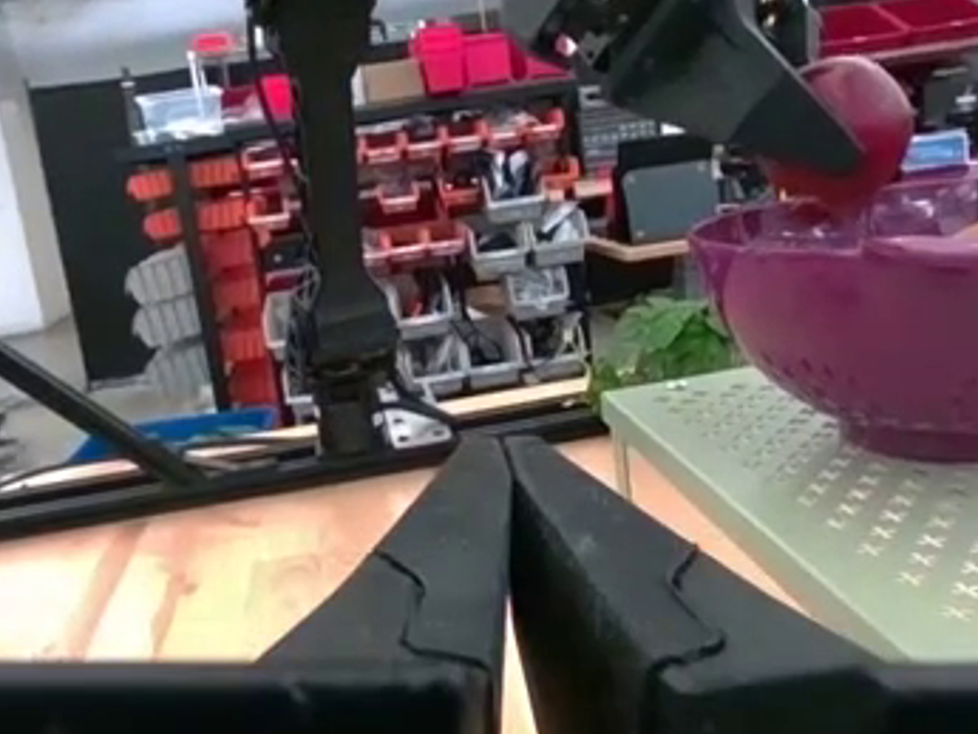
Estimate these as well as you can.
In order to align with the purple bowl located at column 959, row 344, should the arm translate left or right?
right
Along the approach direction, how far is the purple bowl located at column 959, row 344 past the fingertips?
~11.6 centimetres
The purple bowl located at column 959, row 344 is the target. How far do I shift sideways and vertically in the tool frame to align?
right 12.7 centimetres; down 3.0 centimetres
